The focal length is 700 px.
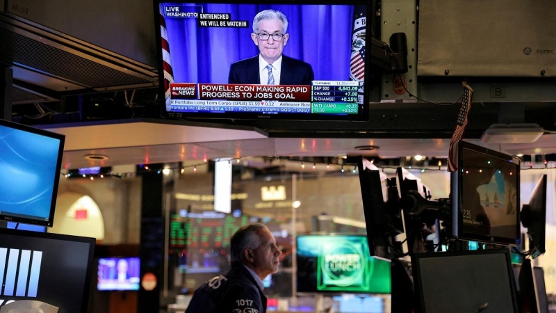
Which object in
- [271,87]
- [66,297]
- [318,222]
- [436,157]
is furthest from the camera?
[318,222]

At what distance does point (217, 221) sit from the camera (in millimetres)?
10836

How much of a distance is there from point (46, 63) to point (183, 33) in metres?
0.76

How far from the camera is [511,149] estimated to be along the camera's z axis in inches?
234

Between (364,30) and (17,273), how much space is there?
2.12 m

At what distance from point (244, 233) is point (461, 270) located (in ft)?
5.72

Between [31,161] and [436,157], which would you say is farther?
[436,157]

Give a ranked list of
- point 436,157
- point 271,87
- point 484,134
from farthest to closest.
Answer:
point 436,157
point 484,134
point 271,87

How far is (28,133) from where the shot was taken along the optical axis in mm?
2965

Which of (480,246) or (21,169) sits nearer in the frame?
(21,169)

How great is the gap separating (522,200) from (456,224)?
6.11 meters

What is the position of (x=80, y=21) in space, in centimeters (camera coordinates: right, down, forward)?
(-95, -65, 336)

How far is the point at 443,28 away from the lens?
417 centimetres

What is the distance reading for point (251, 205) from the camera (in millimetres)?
11148

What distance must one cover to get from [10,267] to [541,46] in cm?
316

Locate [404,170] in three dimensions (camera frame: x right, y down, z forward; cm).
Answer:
(66, 7, 363)

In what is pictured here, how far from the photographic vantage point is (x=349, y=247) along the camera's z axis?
823 cm

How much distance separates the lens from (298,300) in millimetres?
9680

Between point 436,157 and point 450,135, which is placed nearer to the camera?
point 450,135

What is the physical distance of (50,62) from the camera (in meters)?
3.74

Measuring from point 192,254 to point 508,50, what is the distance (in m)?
7.12

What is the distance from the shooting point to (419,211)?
3.32m

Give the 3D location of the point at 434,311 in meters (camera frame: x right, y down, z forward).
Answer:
(0.61, 0.61, 2.74)
